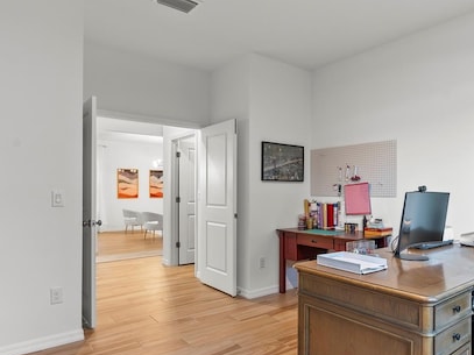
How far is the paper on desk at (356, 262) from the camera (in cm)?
179.5
